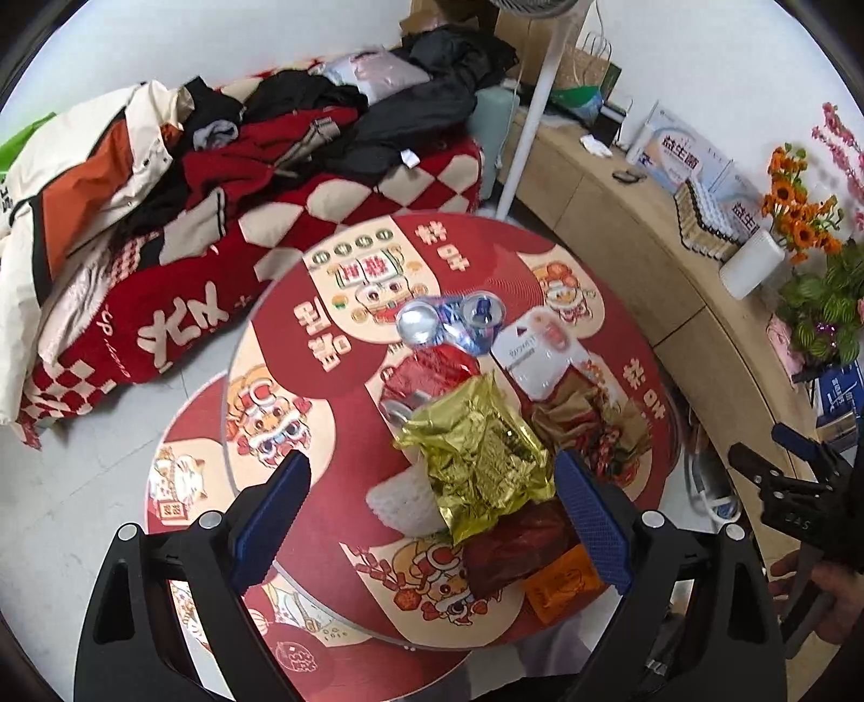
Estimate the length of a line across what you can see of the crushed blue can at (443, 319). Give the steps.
Actual size ≈ 12.2 cm
Endpoints: (398, 313), (502, 327)
Size in pixels = √((502 − 398)² + (327 − 313)²) = 105 px
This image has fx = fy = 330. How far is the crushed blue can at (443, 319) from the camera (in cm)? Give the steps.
Distance from the camera = focal length × actual size / size in pixels = 330 × 12.2 / 105 = 38.3 cm
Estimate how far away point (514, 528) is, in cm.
27.7
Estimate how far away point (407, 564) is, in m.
0.28
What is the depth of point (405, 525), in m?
0.26
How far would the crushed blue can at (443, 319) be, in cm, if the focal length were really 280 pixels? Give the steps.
Distance from the camera = focal length × actual size / size in pixels = 280 × 12.2 / 105 = 32.5 cm
